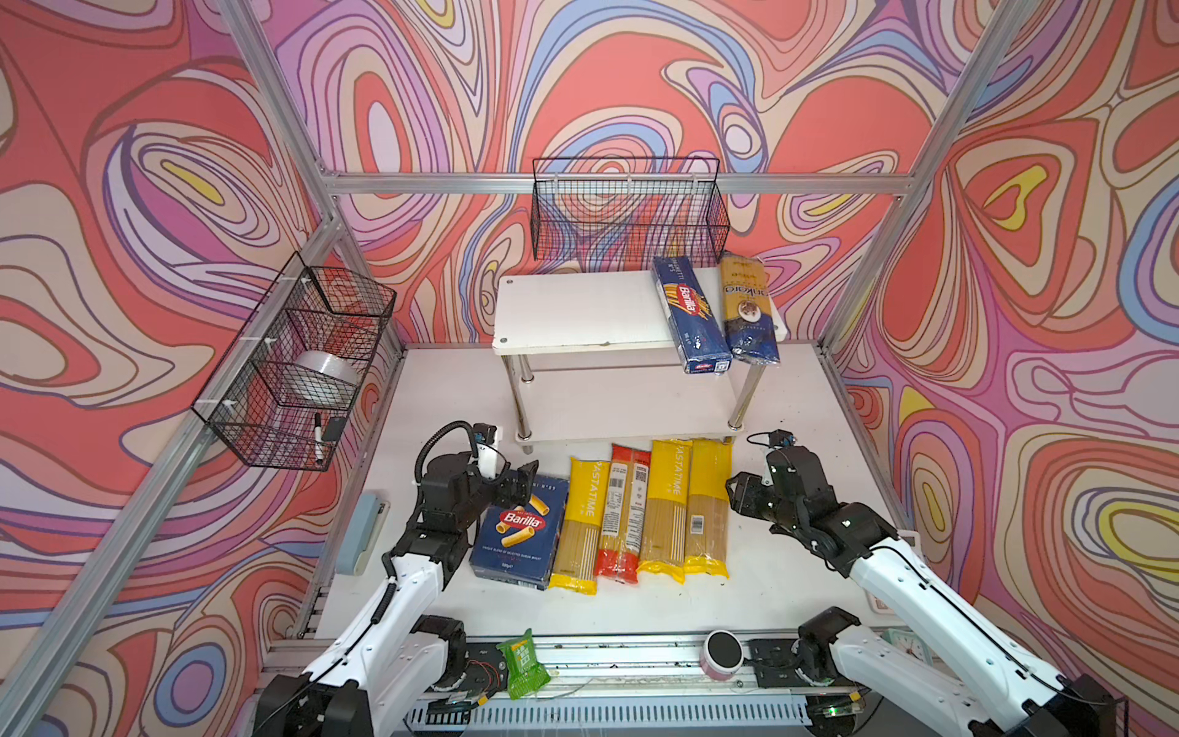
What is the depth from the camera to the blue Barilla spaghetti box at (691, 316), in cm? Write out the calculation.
Edge pixels: (668, 323), (714, 309)
Physical size ≈ 8.3 cm
Apparent size = sqrt((714 - 668)^2 + (323 - 309)^2) = 48 px
Focal length ≈ 450 px
Distance = focal length * physical size / apparent size = 450 * 8.3 / 48 = 77.8 cm
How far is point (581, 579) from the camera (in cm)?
82.2
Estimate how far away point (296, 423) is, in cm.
75.7
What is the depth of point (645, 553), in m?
0.854
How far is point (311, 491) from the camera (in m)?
0.887
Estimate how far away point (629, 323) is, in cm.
78.5
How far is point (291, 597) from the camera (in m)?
0.826
